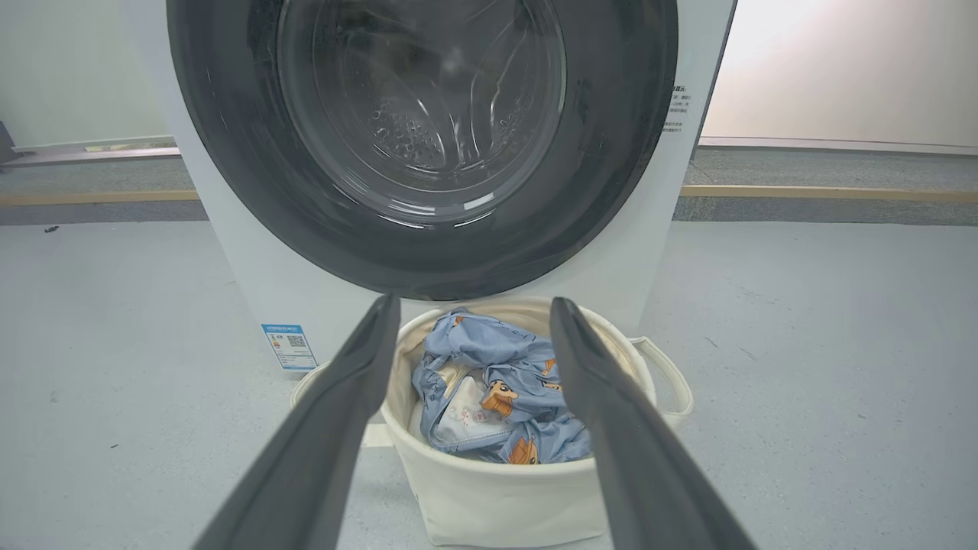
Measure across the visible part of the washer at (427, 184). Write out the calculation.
Real span ≈ 59.1 cm
Endpoints: (195, 184), (681, 184)
Span in pixels = 681 - 195 = 486 px
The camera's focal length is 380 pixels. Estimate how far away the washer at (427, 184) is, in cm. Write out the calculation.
Distance = focal length * real span / span in pixels = 380 * 59.1 / 486 = 46.2 cm
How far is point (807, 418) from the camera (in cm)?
59.2
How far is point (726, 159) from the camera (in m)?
1.309
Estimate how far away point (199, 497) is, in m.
0.507
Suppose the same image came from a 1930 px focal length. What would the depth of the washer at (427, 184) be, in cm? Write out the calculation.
Distance = focal length * real span / span in pixels = 1930 * 59.1 / 486 = 234.7 cm
